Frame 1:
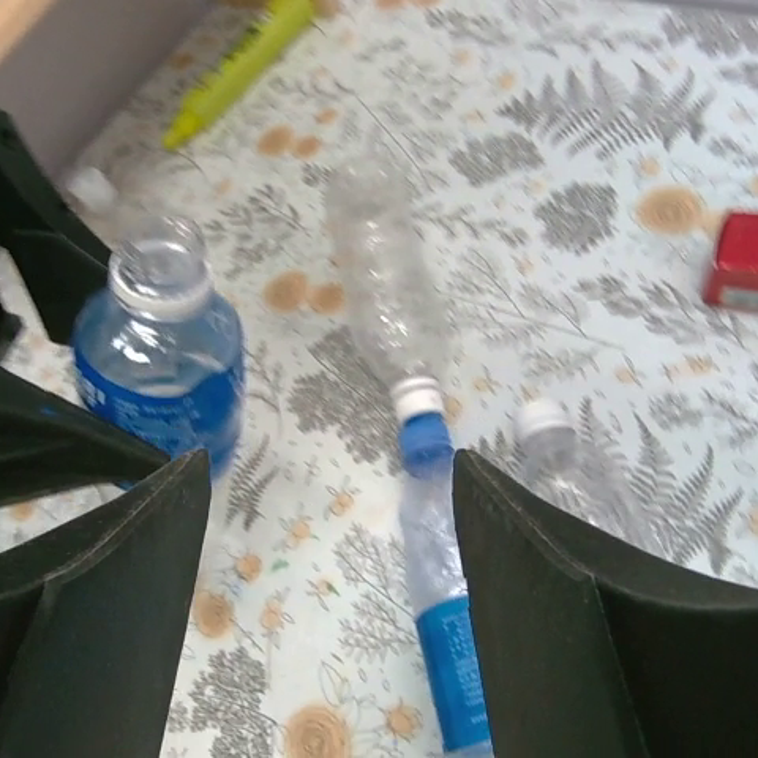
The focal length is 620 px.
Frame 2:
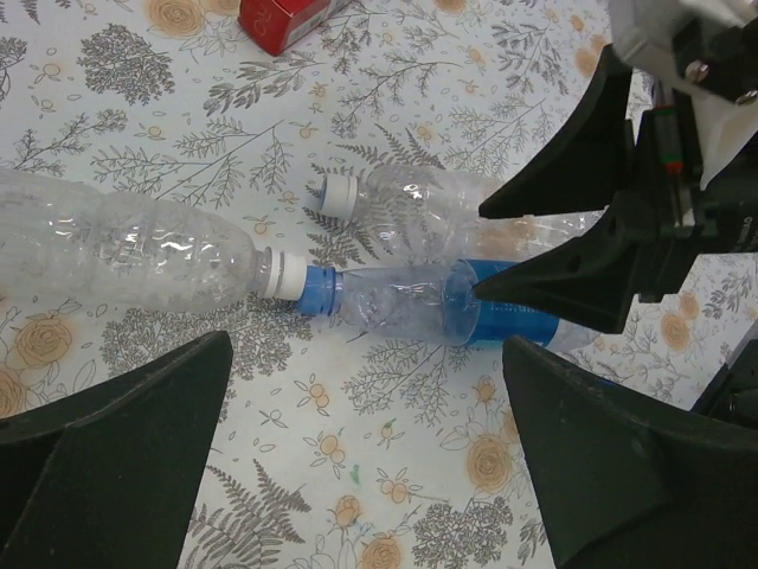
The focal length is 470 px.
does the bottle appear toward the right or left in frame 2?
left
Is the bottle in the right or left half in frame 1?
left
